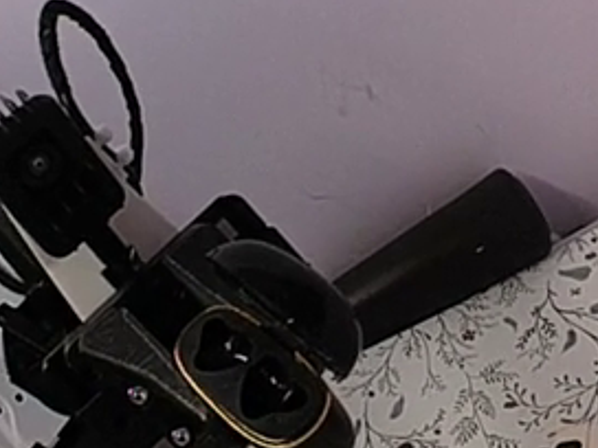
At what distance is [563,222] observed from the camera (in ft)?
2.541

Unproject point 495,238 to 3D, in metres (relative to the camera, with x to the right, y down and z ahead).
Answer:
(0.180, 0.015, 0.675)

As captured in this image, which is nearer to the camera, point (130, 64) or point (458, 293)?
point (130, 64)

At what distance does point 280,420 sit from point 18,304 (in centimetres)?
28.6

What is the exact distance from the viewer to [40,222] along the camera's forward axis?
0.793 feet

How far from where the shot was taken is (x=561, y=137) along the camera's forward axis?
2.411 feet

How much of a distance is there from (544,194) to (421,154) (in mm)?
149

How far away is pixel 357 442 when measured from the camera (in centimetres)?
60.1

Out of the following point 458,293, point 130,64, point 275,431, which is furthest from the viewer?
point 458,293

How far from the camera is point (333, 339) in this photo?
167mm

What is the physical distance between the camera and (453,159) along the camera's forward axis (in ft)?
2.380

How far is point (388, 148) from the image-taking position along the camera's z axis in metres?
0.710

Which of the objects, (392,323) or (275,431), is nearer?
(275,431)

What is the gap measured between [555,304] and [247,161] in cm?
30.7

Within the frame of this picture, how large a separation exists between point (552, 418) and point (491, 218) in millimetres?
212

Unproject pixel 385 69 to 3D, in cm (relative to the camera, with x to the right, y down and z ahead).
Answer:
(8.0, -14.3, 67.9)

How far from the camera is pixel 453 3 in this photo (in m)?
0.663

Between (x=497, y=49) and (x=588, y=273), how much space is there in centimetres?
23.0

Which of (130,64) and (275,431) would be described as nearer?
(275,431)

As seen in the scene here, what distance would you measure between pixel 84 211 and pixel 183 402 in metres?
0.075

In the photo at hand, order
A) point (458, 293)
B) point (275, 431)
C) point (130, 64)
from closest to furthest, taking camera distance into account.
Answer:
point (275, 431)
point (130, 64)
point (458, 293)

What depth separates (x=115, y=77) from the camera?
64.1cm

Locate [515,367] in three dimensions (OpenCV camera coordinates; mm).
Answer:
(175, 121, 593)
